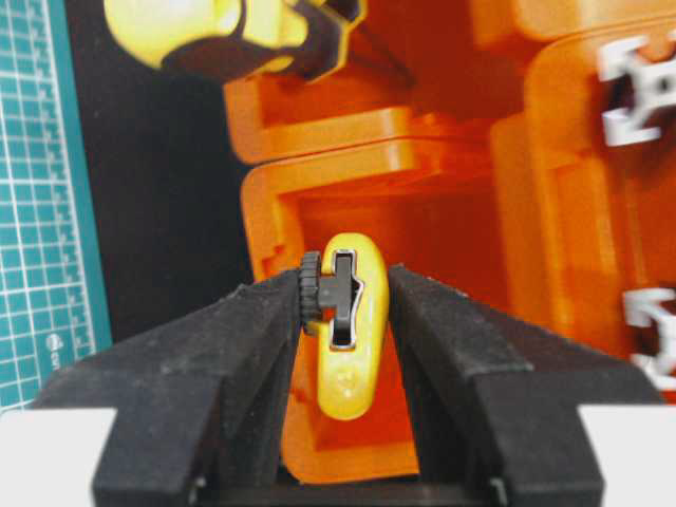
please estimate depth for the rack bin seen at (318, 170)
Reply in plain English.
The distance between the lens and the rack bin seen at (318, 170) is 21.0cm.

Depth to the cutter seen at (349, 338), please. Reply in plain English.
From the lens, the cutter seen at (349, 338) is about 13.5cm away.

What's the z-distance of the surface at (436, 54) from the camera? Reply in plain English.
The depth of the surface at (436, 54) is 34.2cm.

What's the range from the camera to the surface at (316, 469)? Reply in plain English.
Measured from the camera, the surface at (316, 469) is 21.8cm away.

